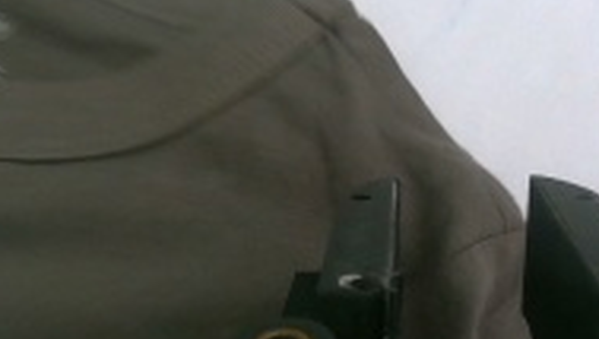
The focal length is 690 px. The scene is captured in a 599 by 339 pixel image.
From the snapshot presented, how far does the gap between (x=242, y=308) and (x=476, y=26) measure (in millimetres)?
96

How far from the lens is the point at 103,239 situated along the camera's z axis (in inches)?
4.76

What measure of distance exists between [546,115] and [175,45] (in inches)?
3.39

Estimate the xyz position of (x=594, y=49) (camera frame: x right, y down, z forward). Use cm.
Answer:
(7.4, -3.1, 16.6)

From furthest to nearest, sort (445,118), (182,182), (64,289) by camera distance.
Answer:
1. (445,118)
2. (182,182)
3. (64,289)

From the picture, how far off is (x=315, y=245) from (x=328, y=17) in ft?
0.22

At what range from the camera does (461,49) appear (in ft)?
0.54

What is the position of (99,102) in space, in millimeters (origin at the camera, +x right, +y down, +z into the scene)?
(-40, -13, 147)

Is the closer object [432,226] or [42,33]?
[432,226]

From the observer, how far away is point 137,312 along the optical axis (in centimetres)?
11.1

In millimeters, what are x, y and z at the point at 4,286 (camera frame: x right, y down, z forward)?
(-44, 18, 112)

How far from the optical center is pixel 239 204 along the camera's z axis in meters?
0.13

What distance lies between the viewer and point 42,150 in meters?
0.14

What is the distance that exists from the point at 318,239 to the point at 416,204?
0.070ft

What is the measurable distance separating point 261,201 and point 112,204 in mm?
26

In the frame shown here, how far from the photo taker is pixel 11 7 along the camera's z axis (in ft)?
0.54

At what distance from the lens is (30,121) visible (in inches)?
5.57

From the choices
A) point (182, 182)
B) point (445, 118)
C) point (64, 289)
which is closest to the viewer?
point (64, 289)

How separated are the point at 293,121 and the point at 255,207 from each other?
0.94 inches

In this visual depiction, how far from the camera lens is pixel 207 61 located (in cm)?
15.6

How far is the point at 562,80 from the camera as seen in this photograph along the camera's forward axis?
0.16 meters

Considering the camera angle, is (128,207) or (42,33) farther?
(42,33)

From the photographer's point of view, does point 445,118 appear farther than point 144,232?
Yes
